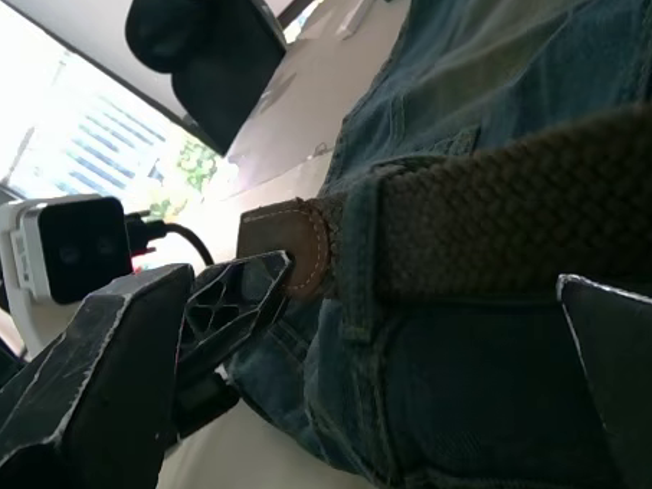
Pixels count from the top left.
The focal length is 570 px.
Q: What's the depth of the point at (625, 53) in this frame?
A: 0.196 meters
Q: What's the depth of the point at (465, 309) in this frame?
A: 0.138 meters
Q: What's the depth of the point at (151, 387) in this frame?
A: 0.081 meters
